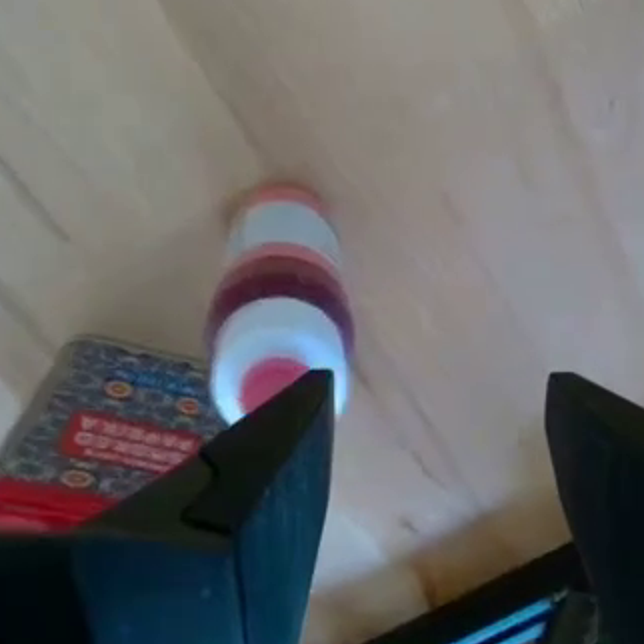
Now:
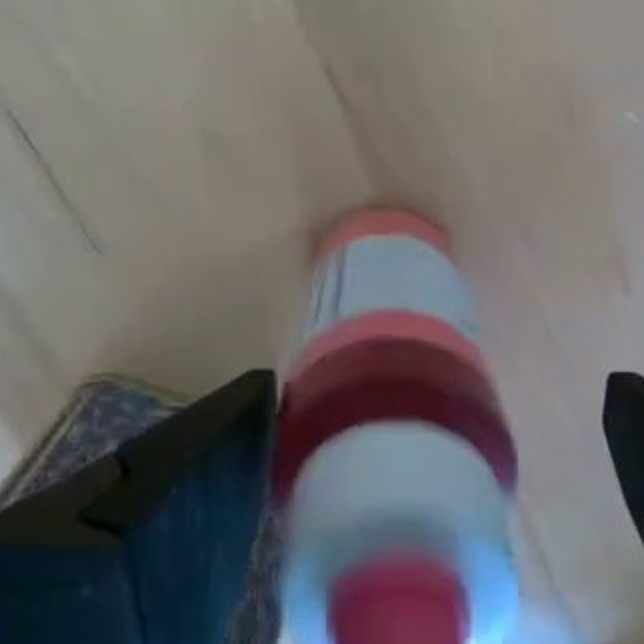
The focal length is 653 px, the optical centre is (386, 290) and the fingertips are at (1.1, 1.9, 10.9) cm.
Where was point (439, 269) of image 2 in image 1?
[309, 219]
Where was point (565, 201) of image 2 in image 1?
[401, 163]
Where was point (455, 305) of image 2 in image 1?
[326, 243]
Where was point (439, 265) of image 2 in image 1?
[310, 216]
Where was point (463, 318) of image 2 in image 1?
[332, 252]
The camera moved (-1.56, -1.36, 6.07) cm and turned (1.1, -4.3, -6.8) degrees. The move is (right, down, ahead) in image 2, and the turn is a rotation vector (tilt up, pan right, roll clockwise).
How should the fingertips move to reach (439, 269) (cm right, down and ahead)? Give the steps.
Match in image 1: (309, 219)
Lens distortion: small
With the camera's turn undone = (309, 219) rotated by (-1.1, 4.3, 6.8) degrees = (366, 226)
Parallax in x = 366 - 439 = -73 px
Pixels from centre = 366 - 386 = -20 px
Depth = (focal length * move right - pixels from centre * move ahead) / parallax = (653 * (-1.56) - (-20) * 6.07) / (-73) = (-1018.68 - (-121.4)) / (-73) = -897.28 / (-73) = 12.3 cm
Right of the camera = (x - centre x) * depth / focal length = (439 - 386) * 12.3 / 653 = 1.0 cm
Down from the camera = (y - centre y) * depth / focal length = (269 - 290) * 12.3 / 653 = -0.4 cm
From the fingertips = (right, down, depth) - fingertips = (1.0, -0.4, 12.3) - (1.1, 1.9, 10.9) = (-0.1, -2.3, 1.4) cm
Would closing now pinch that exact spot? no
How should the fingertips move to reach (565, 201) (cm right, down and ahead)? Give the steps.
Match in image 1: (401, 163)
Lens distortion: small
With the camera's turn undone = (401, 163) rotated by (-1.1, 4.3, 6.8) degrees = (464, 181)
Parallax in x = 464 - 565 = -101 px
Pixels from centre = 464 - 386 = 78 px
Depth = (focal length * move right - pixels from centre * move ahead) / parallax = (653 * (-1.56) - 78 * 6.07) / (-101) = (-1018.68 - 473.46) / (-101) = -1492.14 / (-101) = 14.8 cm
Right of the camera = (x - centre x) * depth / focal length = (565 - 386) * 14.8 / 653 = 4.1 cm
Down from the camera = (y - centre y) * depth / focal length = (201 - 290) * 14.8 / 653 = -2.0 cm
From the fingertips = (right, down, depth) - fingertips = (4.1, -2.0, 14.8) - (1.1, 1.9, 10.9) = (3.0, -3.9, 3.9) cm
Would closing now pinch that exact spot? no
